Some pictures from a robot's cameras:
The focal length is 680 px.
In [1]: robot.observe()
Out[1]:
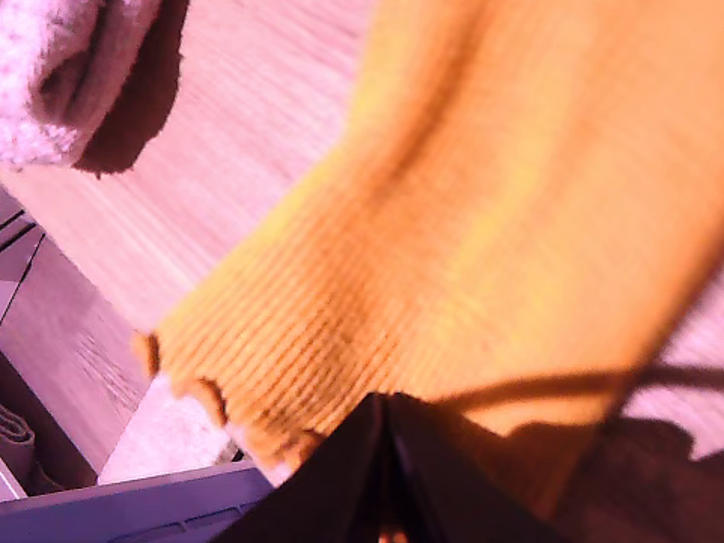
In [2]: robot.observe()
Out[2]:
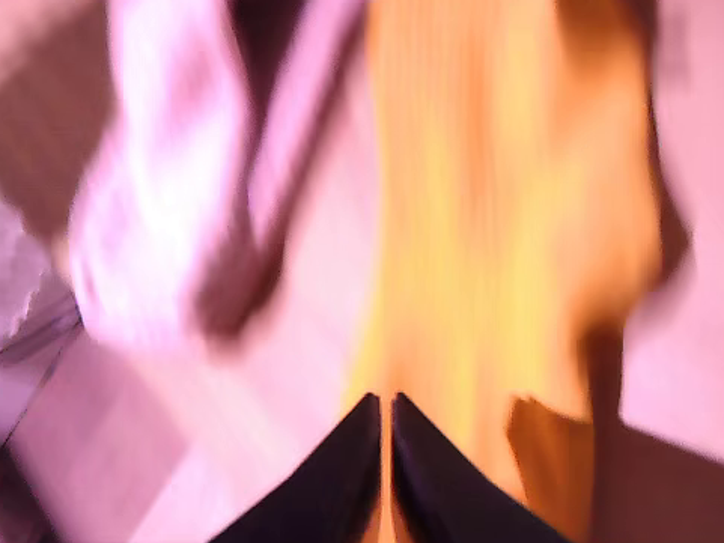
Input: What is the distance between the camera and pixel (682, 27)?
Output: approx. 17.1 centimetres
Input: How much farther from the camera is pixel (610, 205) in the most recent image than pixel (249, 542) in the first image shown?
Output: 9.0 centimetres
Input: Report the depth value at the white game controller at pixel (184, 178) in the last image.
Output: approx. 21.6 centimetres
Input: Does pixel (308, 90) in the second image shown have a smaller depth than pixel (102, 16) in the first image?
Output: no
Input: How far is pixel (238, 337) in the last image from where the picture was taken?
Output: approx. 22.4 centimetres
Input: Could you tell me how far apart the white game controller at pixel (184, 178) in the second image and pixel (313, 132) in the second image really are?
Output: approx. 4.4 centimetres
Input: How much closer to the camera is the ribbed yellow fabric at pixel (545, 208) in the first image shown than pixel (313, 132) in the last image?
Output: 10.0 centimetres
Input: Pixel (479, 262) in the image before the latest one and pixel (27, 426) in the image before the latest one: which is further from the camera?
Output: pixel (27, 426) in the image before the latest one
